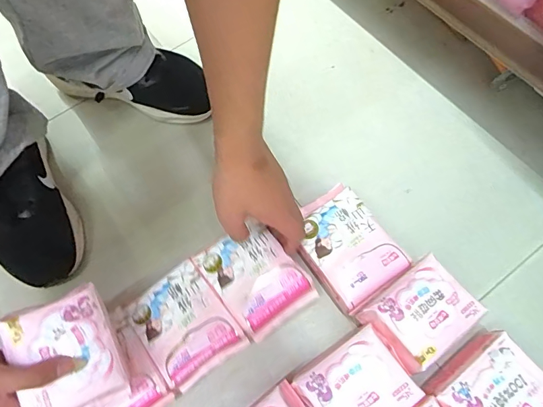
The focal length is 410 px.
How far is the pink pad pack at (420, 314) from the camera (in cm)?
44.8
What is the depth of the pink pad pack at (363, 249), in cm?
51.4
